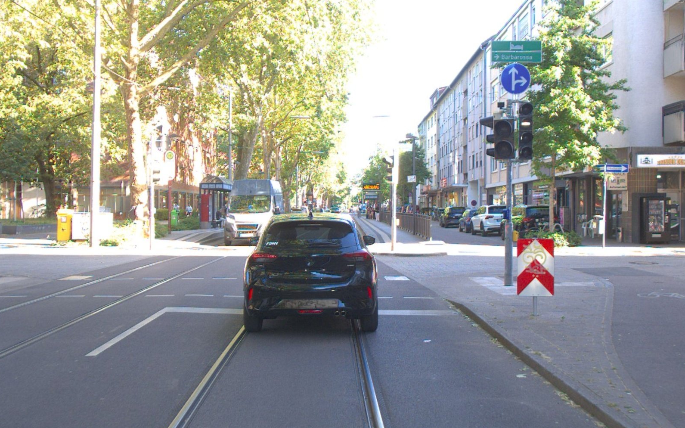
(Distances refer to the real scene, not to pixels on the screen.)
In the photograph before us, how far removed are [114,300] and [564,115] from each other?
21066 millimetres

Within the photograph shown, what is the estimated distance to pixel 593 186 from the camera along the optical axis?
35189mm

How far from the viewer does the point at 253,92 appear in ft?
181

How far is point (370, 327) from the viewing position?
8456 millimetres

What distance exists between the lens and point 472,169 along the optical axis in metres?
68.6

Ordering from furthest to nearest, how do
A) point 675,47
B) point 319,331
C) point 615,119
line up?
point 615,119 → point 675,47 → point 319,331

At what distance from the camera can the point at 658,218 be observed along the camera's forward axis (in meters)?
29.6

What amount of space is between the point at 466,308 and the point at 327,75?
56.7m

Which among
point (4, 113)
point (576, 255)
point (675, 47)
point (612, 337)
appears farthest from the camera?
point (4, 113)

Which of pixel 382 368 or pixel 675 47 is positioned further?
pixel 675 47

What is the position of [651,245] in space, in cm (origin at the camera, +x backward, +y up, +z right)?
(-2630, -111, 1162)

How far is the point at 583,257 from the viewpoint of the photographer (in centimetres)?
2077

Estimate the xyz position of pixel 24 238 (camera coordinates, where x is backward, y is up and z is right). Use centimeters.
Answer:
(-3220, -107, -1478)

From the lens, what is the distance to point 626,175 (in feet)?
99.2

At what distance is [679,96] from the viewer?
29.7 metres

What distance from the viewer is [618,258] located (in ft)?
66.9

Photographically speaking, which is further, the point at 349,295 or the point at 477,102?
the point at 477,102

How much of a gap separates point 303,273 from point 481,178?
59.1 m

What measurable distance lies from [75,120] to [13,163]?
6243mm

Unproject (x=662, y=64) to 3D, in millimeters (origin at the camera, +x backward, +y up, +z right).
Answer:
(-29719, 6082, 13658)

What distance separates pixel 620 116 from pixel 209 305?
83.3 ft

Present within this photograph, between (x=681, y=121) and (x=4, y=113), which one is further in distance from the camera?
(x=4, y=113)

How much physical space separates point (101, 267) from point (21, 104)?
103 ft
